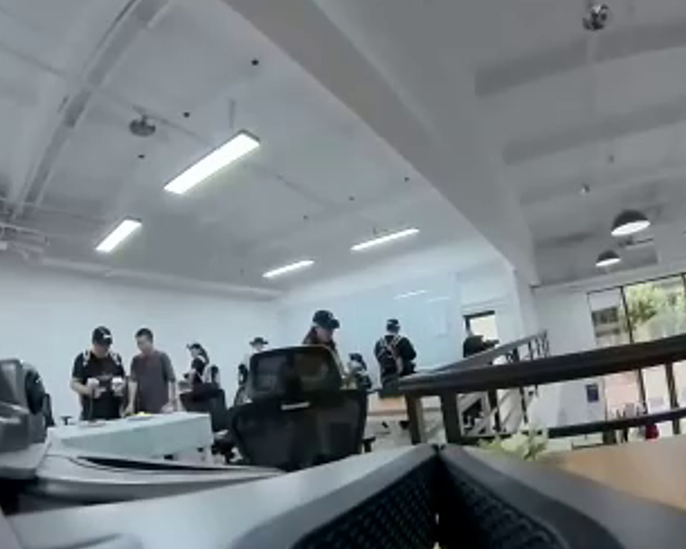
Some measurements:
The camera is separated from pixel (181, 428) by 2.89 m.
The segment joining pixel (471, 313) and pixel (338, 88) has a length of 5.01 m.
Pixel (471, 313) lies at roughly 5.61 m from the camera.
In camera coordinates, pixel (334, 43) has a depth of 1.15 m.
Seen from the camera, pixel (338, 88) lies at a depth of 1.38 m.
From the viewpoint of this photo, pixel (432, 280) is 6.11 m away.
Relative to the camera, pixel (601, 286) sits at a depth of 5.16 m.
The distance from the camera to pixel (628, 257) is 4.97 m.
